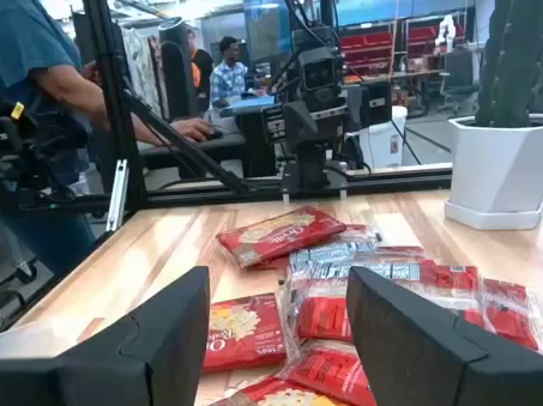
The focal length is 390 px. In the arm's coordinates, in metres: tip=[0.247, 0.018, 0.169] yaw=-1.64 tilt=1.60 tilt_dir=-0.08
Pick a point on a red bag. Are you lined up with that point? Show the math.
Red bag: pixel (245, 339)
Spot straight below the gripper: below the picture
Error right in the picture ≈ -0.026 m
Error up in the picture ≈ 0.203 m
Picture right, in the arm's axes = (cos(yaw), sin(yaw)) = (cos(-1.64), sin(-1.64)) = (-0.069, -0.998)
Picture up, in the arm's axes = (-sin(yaw), cos(yaw)) = (0.998, -0.069)
Move = error right × picture right + error up × picture up = -0.026 × (-0.069, -0.998) + 0.203 × (0.998, -0.069) = (0.204, 0.012) m
New position = tip + move = (0.247, 0.018) + (0.204, 0.012) = (0.451, 0.030) m
Distance to move = √(0.204² + 0.012²) = 0.204 m
Lined up (within 0.02 m)? 0.204 ≥ 0.02, so no
